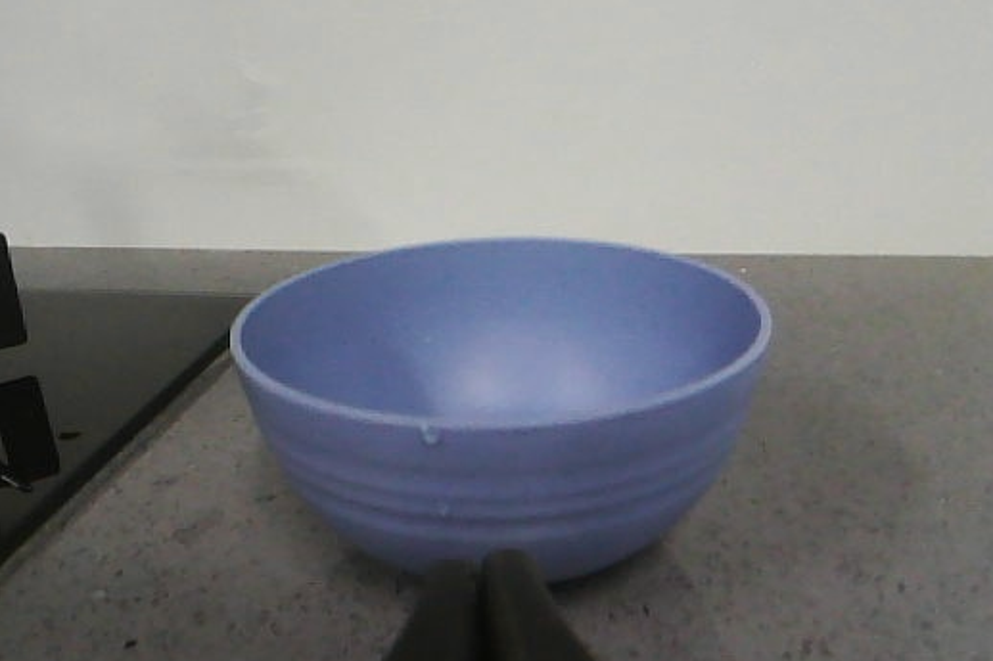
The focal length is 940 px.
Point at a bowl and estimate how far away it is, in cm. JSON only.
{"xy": [537, 395], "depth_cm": 33.8}
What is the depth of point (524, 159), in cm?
54.0
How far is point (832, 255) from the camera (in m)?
0.540
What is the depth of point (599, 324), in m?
0.324
